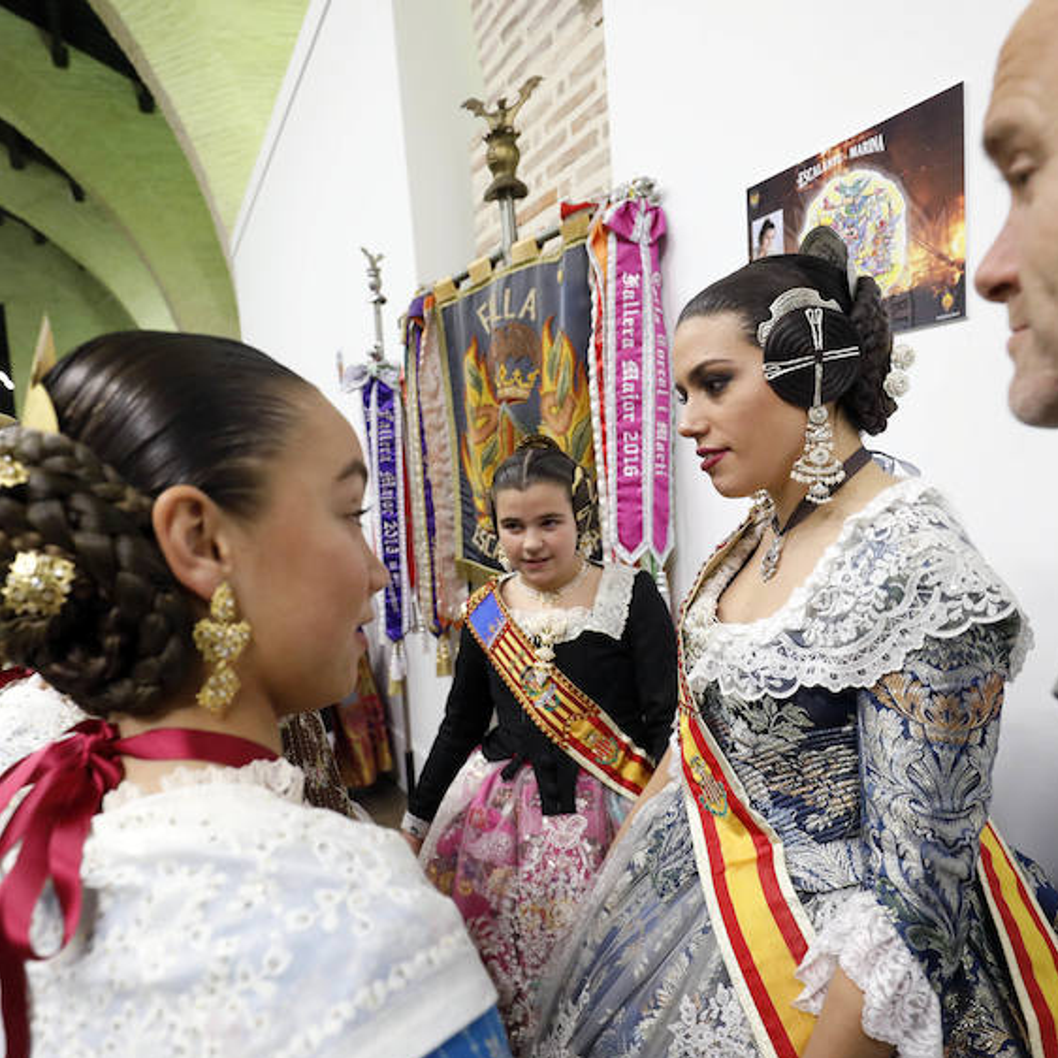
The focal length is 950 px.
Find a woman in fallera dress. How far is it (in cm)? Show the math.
Position in the image: (545, 731)
Opposite edges: (516, 1047), (578, 465)
Size in pixels = √((578 − 516)² + (1047 − 465)²) = 585 px
Physical size ≈ 96.7 cm
Depth = focal length × physical size / size in pixels = 950 × 96.7 / 585 = 157.0 cm
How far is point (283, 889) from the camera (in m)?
0.617
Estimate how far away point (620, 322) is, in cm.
183.7
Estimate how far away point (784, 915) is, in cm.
98.3
